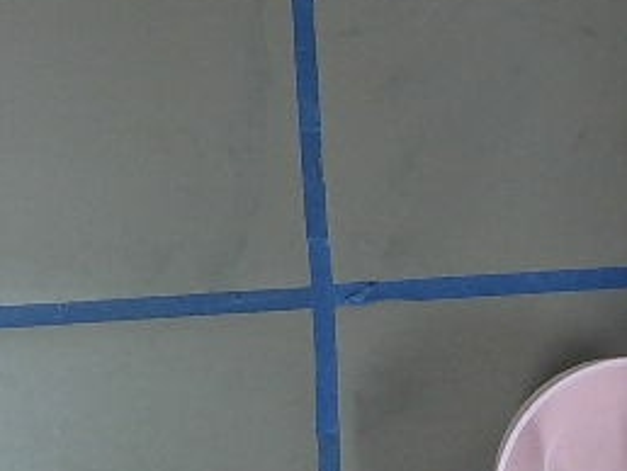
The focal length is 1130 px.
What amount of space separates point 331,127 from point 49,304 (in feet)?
0.488

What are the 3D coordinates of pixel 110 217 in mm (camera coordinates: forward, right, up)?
(507, -91, 8)

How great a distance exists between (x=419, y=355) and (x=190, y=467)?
0.114 metres

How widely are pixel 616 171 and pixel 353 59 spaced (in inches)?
5.11

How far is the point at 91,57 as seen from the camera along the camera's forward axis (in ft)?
1.641

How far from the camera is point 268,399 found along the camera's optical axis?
20.35 inches

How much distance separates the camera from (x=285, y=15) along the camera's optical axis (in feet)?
1.647

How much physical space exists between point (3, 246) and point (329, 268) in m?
0.146

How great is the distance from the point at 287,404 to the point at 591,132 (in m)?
0.185

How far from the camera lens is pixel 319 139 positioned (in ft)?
1.665

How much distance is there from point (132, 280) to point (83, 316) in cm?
2.7

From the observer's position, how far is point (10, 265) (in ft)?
1.663

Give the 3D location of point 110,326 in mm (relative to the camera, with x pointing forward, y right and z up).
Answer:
(511, -91, -40)

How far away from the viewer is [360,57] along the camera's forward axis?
50.5 centimetres

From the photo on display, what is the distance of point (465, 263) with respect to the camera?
0.515m

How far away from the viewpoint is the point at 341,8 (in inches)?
19.79

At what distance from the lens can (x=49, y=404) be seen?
51.3 centimetres

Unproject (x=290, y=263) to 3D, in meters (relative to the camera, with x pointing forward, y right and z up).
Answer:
(0.512, -0.010, -0.012)
